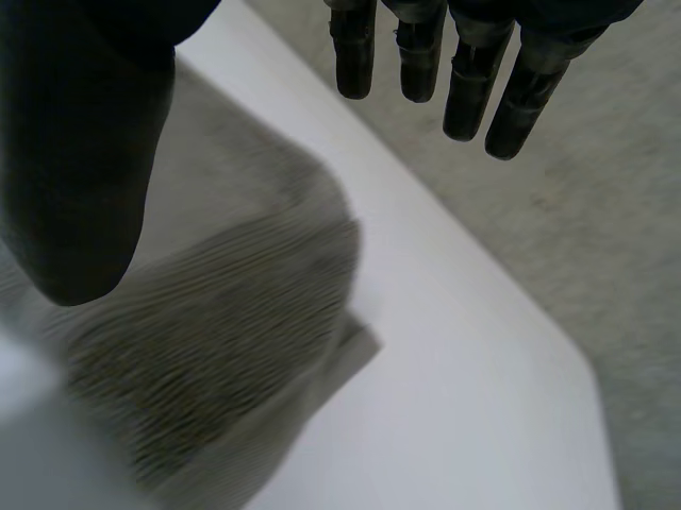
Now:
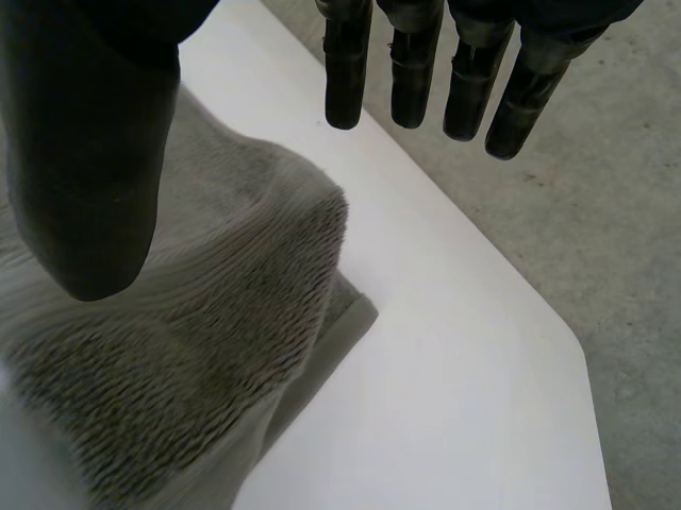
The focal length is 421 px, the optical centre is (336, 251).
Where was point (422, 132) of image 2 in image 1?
[432, 157]
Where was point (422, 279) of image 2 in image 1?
[436, 310]
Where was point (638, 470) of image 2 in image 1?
[652, 493]
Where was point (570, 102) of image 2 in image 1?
[577, 129]
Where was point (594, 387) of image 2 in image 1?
[604, 409]
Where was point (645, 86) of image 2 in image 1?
[650, 115]
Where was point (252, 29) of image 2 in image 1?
[266, 60]
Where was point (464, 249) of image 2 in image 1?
[474, 274]
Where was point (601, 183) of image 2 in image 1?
[609, 208]
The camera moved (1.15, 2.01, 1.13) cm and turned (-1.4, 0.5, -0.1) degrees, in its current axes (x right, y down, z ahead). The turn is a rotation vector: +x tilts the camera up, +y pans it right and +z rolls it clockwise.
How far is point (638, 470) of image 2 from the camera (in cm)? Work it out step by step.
Same point in image 1: (652, 493)
Lens distortion: small
With the camera's turn undone = (652, 493) rotated by (1.4, -0.5, 0.1) degrees = (642, 479)
Parallax in y = 479 - 470 = 9 px, too small to triangulate
Depth ≈ 66.1 cm
